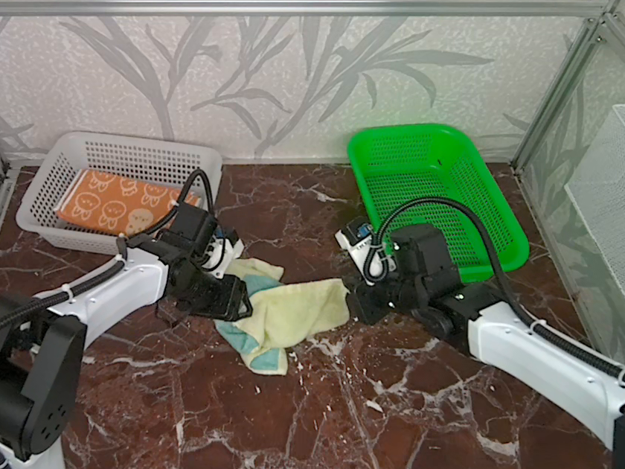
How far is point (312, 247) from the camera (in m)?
1.098
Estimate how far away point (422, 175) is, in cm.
122.0
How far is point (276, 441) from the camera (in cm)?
85.8
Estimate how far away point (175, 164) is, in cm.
115.6
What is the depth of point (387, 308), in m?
0.768
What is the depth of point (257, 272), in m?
1.014
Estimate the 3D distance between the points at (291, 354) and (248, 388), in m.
0.095
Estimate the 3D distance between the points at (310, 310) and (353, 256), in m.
0.165
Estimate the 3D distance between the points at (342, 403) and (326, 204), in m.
0.430
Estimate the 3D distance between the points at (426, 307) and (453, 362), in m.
0.348
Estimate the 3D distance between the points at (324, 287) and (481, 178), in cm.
44.5
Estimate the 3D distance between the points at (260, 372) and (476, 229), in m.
0.431
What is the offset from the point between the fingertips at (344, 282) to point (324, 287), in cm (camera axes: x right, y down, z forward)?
-3.1, 1.1, 1.8
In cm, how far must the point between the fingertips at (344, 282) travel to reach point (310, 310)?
7.7
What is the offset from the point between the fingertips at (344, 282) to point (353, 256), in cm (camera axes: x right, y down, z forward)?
-0.7, -5.0, -9.4
